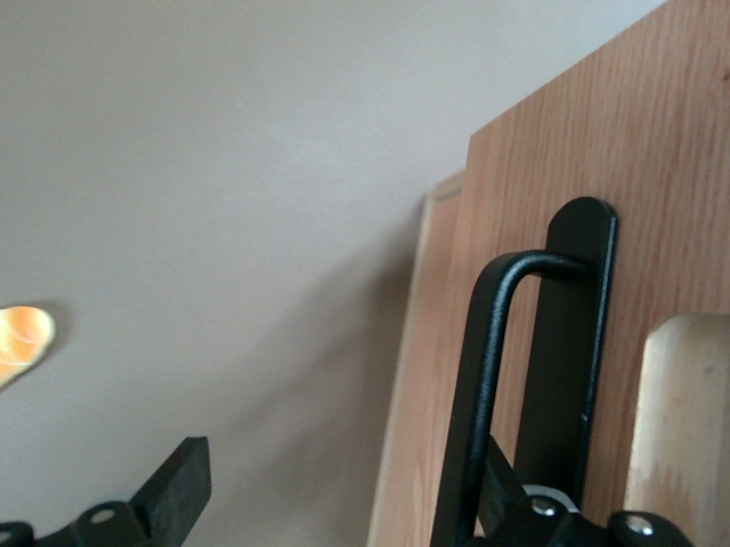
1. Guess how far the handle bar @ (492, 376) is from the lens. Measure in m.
It's roughly 0.133 meters from the lens.
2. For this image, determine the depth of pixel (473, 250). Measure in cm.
Roughly 24.7 centimeters from the viewpoint.
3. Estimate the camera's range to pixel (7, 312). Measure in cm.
Pixel (7, 312) sits about 29.7 centimeters away.
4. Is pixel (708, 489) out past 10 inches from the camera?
no
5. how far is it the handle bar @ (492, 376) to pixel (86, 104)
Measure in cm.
They're about 35.5 centimeters apart.
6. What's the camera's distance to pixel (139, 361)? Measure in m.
Somewhere near 0.333 meters.
